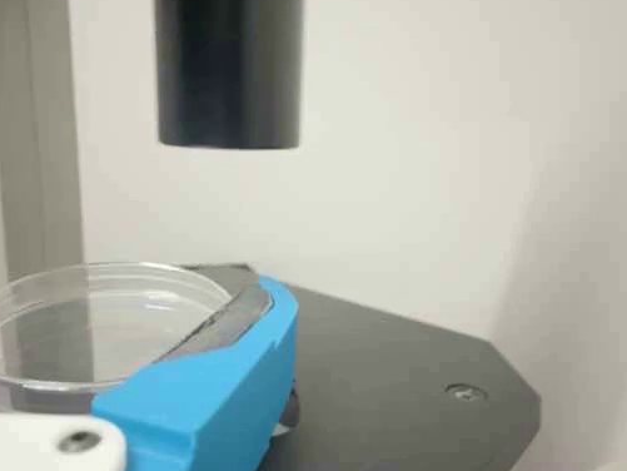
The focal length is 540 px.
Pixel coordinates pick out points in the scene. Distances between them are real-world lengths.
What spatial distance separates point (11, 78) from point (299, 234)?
0.719 ft

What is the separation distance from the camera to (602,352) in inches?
11.63

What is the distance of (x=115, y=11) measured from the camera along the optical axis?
459 mm

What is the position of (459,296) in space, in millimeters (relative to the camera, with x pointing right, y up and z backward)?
(89, -37, -339)

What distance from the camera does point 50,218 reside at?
268 mm

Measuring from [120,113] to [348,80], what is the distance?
0.241m

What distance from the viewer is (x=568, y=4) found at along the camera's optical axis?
10.96 inches

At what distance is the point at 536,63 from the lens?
0.292 m

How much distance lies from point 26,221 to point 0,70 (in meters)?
0.070

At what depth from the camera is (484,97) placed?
31.0 cm

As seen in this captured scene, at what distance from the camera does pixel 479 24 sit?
30.5cm

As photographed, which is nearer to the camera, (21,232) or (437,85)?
(21,232)

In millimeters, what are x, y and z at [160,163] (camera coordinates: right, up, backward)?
(-135, 64, -475)

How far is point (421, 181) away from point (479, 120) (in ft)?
0.163

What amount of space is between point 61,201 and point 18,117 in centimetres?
4.5

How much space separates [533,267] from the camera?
30.9 centimetres

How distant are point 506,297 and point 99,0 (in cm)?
40.4

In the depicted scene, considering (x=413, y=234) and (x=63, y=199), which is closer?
(x=63, y=199)

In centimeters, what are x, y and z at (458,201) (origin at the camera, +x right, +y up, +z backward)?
(8.6, 2.0, -33.0)

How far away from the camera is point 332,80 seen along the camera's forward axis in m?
0.355

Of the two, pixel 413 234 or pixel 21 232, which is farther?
pixel 413 234
